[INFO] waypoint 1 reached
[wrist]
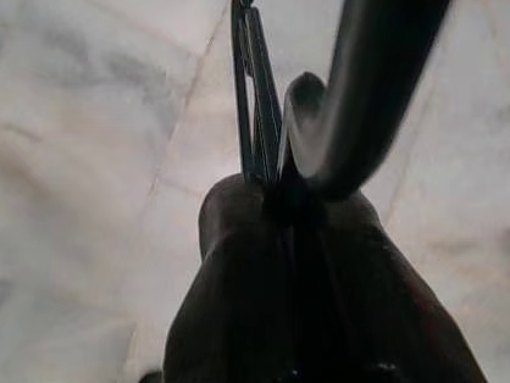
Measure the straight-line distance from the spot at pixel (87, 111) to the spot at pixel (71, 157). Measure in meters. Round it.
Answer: 0.07
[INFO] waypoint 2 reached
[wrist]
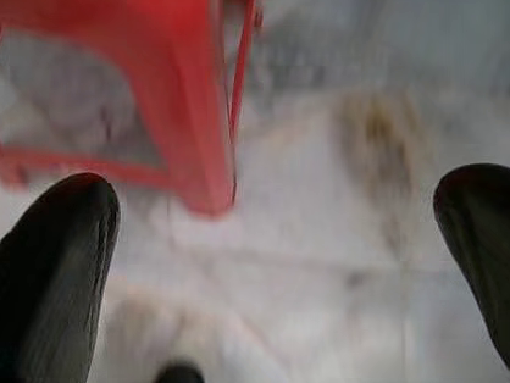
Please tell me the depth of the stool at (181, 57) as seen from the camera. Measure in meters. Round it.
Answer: 0.31
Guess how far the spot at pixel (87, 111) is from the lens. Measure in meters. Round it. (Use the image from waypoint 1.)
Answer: 0.67
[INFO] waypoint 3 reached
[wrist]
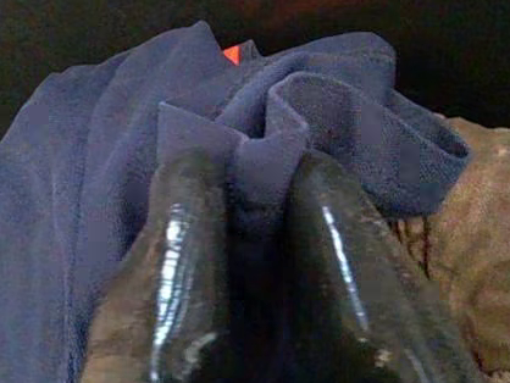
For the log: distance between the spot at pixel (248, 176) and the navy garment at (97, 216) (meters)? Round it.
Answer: 0.04
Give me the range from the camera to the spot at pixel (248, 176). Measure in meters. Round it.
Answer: 0.08
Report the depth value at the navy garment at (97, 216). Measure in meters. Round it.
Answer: 0.11
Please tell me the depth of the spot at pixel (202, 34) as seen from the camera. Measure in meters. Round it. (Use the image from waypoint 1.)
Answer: 0.70
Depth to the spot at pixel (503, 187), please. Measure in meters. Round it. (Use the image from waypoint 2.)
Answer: 0.09
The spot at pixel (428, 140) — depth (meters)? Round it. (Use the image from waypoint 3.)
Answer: 0.11
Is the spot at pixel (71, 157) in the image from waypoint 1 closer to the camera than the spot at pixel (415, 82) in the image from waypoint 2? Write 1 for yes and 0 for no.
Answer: 1
